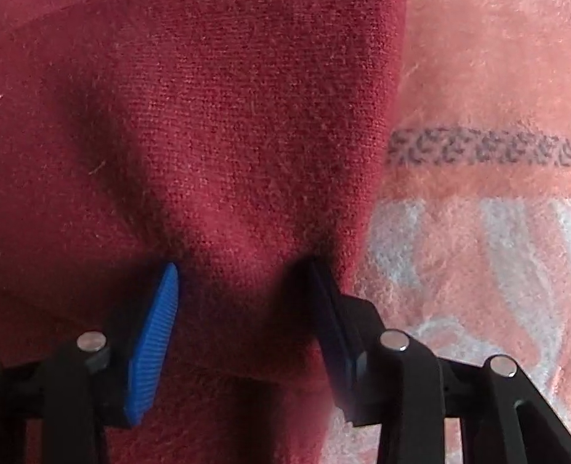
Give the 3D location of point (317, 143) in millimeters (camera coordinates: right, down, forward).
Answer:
(10, -27, 114)

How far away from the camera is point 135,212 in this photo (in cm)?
11.7

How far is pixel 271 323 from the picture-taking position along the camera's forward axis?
11.0 cm

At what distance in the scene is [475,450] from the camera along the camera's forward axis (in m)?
0.064

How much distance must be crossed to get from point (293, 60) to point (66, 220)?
100 mm

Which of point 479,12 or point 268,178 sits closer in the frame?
point 268,178

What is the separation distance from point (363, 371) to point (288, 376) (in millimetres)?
37

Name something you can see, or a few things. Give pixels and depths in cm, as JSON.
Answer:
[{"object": "pink blanket", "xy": [551, 84], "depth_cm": 12.6}, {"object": "sweater", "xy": [119, 84], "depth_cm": 12.4}]

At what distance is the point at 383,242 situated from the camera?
0.121 m

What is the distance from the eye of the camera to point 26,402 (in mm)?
63

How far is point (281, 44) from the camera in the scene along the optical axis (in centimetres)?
12.0

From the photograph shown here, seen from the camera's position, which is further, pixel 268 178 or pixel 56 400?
pixel 268 178

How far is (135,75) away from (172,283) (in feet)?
0.258

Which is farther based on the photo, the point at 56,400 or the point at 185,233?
the point at 185,233

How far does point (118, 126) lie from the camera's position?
12.1 cm

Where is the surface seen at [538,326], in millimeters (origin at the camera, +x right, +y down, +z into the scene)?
(89, 36, 108)

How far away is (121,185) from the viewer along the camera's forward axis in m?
0.119

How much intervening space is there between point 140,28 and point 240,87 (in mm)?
56
